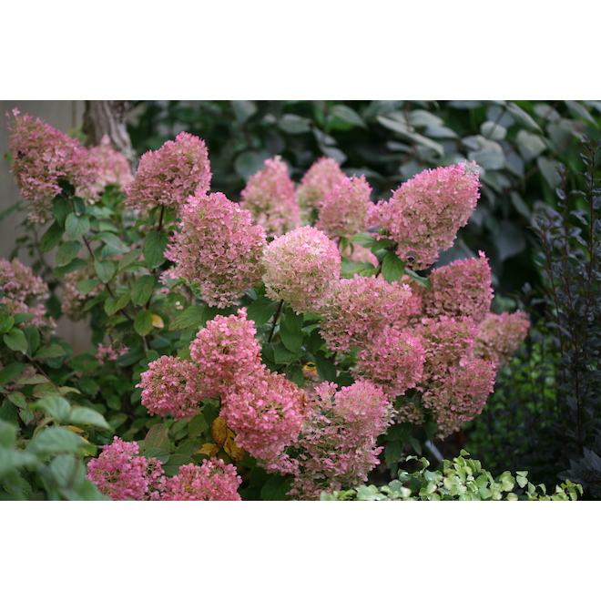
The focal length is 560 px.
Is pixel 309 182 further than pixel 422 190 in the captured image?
Yes

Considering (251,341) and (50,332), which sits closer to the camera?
(251,341)

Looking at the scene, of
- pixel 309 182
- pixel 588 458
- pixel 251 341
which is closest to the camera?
pixel 251 341

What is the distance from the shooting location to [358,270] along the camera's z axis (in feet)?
4.67

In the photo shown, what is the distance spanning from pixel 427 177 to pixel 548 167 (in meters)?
1.89

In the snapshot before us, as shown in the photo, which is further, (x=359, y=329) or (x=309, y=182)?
(x=309, y=182)

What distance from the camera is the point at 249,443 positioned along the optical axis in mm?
1022

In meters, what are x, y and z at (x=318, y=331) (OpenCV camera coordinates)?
(0.04, 0.07, 1.24)

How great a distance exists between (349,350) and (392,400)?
0.15 m

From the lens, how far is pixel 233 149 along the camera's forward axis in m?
3.46

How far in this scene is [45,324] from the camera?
5.74 feet

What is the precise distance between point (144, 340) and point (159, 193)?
19.3 inches

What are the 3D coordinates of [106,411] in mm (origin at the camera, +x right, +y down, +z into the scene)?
(-603, 345, 1735)

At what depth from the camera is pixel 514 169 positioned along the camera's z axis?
2834 millimetres

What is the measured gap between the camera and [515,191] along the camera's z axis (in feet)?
10.2

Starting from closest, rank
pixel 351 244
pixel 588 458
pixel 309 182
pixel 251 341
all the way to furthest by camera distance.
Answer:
pixel 251 341
pixel 588 458
pixel 351 244
pixel 309 182

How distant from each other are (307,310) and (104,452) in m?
0.49

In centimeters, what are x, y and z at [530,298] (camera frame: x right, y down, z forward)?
(124, -1, 300)

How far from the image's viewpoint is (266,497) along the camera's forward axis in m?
1.16

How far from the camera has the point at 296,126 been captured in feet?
10.1

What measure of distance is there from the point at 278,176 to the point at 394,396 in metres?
0.89

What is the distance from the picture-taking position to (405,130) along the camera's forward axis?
2625 mm

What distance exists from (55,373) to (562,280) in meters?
1.51
